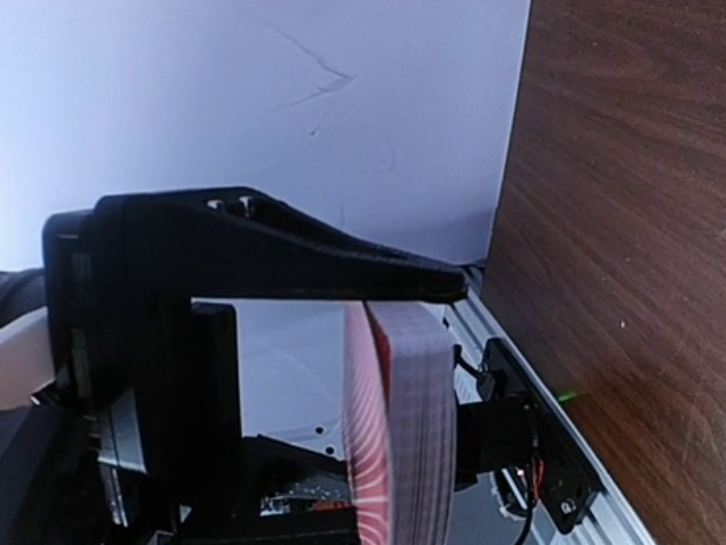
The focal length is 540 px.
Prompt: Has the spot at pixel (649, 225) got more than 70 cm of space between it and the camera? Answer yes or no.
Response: no

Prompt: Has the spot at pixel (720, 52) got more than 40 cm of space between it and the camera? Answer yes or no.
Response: no

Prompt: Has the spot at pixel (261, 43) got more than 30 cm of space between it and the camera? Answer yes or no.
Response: yes

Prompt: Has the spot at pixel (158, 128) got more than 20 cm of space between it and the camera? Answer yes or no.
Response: yes

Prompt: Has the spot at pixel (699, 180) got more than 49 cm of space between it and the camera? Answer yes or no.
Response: no

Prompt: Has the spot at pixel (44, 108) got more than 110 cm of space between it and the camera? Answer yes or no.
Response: no

